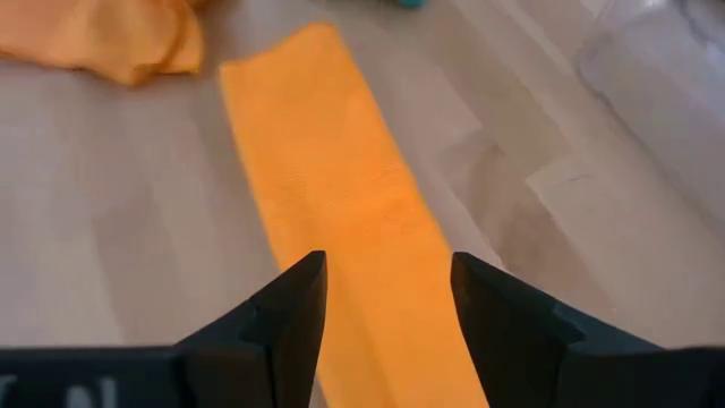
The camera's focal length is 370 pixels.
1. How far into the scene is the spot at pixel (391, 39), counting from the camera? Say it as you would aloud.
thirty centimetres
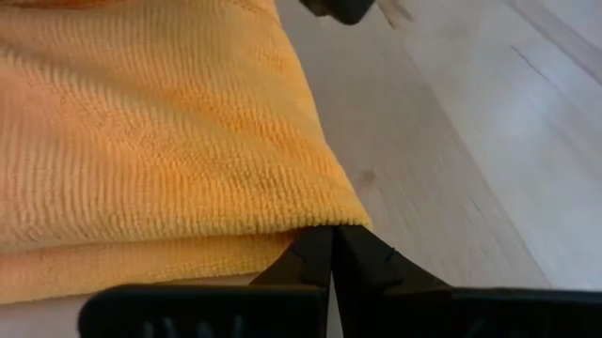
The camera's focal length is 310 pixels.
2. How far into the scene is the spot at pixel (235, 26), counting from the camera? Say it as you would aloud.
twelve centimetres
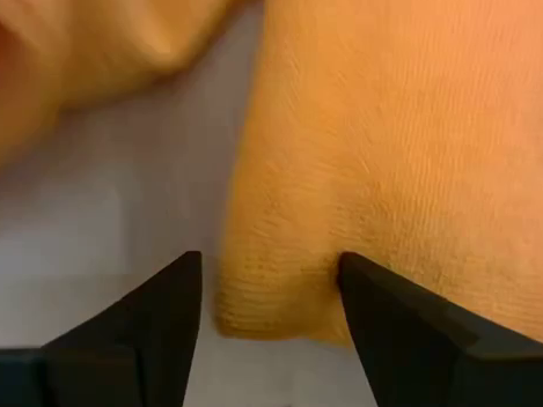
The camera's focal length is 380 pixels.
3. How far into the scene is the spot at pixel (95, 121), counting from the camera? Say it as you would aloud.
twelve centimetres
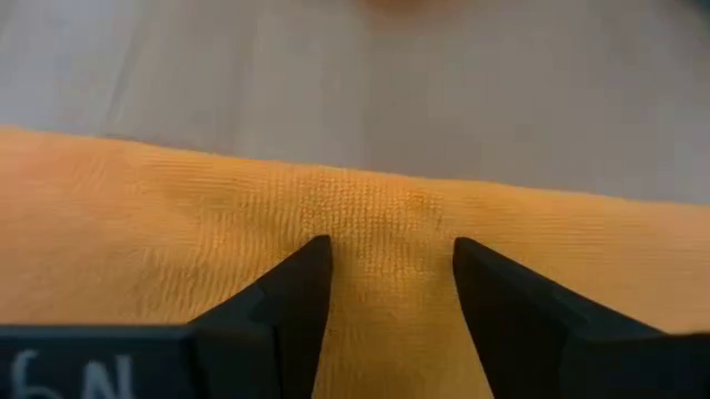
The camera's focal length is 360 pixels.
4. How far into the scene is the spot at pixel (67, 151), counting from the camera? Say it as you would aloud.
eleven centimetres
